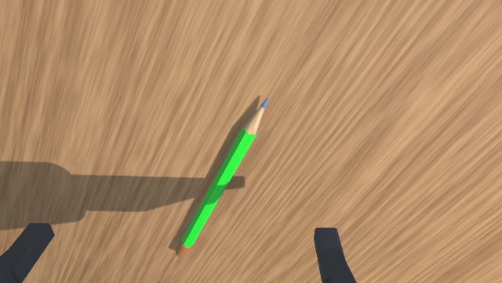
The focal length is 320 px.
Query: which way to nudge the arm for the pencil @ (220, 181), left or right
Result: Right!
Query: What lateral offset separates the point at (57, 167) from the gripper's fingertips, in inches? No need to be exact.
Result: It comes to 3 inches to the left.
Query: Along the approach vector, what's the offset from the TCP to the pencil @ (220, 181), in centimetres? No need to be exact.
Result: 3 centimetres from the fingertips.
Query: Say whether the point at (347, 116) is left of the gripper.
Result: no
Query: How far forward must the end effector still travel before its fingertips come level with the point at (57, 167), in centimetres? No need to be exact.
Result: Still 4 centimetres.
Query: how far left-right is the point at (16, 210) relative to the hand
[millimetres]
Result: Best guess: 107 millimetres to the left.
